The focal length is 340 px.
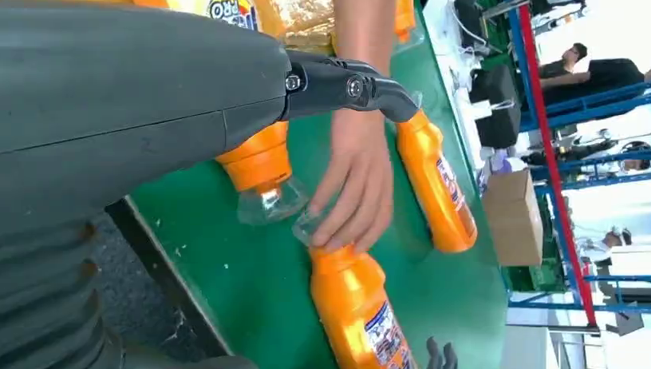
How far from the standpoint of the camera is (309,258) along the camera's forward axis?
39.0 cm

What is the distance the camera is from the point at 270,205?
316mm

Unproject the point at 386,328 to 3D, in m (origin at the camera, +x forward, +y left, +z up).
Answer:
(0.380, -0.069, -0.162)

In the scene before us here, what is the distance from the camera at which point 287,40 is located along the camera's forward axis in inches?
15.96

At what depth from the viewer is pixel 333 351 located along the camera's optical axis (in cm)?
39.6

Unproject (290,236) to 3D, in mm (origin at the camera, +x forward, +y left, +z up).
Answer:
(373, 38, -57)

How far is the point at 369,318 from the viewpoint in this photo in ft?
1.189

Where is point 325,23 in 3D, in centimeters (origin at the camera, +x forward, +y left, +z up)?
(47.1, -0.1, 22.1)

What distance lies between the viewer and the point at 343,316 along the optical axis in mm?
355

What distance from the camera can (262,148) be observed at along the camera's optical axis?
11.47 inches

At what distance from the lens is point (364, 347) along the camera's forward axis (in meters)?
0.360

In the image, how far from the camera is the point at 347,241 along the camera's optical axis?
1.117 ft

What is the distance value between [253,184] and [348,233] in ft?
0.342
